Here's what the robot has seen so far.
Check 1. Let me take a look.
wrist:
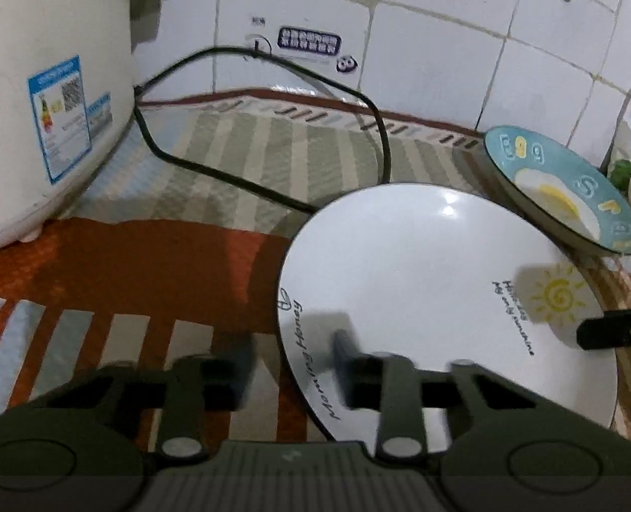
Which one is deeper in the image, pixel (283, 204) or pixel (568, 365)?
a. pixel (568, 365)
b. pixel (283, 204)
b.
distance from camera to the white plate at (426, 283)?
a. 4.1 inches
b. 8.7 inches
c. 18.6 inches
b.
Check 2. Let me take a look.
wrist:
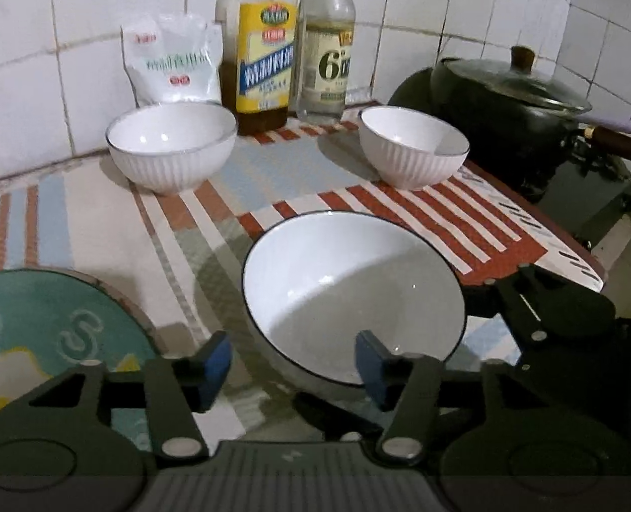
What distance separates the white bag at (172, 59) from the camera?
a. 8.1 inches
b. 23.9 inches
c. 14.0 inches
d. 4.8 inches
c.
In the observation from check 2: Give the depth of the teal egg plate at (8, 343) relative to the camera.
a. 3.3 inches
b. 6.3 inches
b.
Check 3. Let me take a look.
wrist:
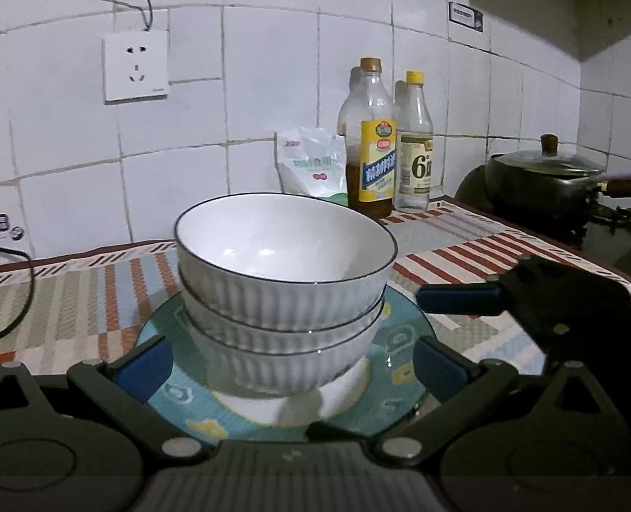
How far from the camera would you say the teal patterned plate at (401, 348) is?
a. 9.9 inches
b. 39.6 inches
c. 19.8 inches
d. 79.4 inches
a.
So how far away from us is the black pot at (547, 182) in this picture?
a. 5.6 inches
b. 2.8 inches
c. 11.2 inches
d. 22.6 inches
d.
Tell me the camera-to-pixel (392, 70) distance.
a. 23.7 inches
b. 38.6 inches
a.
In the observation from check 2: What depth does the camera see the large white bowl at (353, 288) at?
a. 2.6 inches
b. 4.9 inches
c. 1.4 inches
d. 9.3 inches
d.
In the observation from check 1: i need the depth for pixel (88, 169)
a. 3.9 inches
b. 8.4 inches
b.
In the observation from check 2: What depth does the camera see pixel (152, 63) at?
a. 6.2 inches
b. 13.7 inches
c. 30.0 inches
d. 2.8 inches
b.
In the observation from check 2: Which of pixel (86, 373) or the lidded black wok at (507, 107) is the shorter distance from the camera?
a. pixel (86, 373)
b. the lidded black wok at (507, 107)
a.
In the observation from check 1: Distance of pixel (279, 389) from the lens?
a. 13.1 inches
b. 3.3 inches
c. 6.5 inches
c.
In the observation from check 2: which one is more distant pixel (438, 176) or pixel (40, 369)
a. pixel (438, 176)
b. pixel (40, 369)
a.
